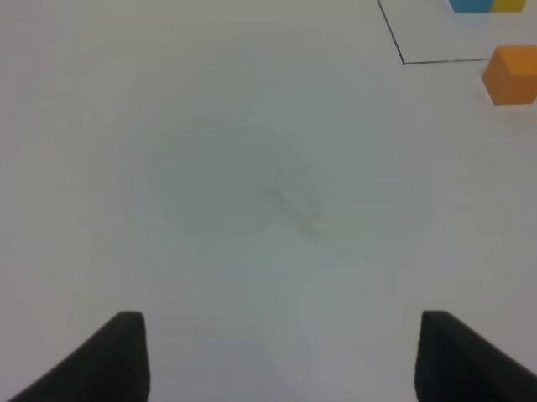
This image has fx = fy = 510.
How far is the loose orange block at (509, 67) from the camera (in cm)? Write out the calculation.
Real size: about 5.6 cm
Edges: (509, 45), (509, 104)
Apparent size = 104 - 45 = 59 px
Distance = focal length * real size / apparent size = 510 * 5.6 / 59 = 48.4 cm
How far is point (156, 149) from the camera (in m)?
0.455
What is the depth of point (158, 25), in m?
0.554
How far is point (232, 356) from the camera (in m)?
0.351
